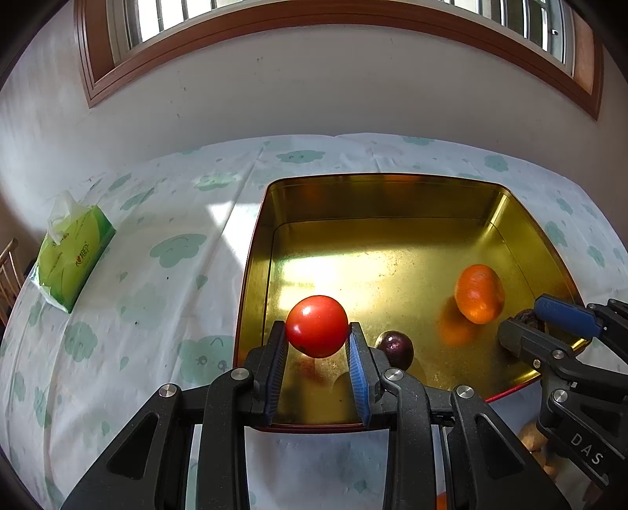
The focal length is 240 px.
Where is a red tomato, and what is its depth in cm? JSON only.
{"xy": [317, 325], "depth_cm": 10.5}
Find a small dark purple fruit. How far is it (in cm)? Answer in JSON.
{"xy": [395, 344], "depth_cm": 12.5}
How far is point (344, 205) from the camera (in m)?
0.210
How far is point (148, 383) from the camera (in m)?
0.130
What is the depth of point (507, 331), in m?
0.104
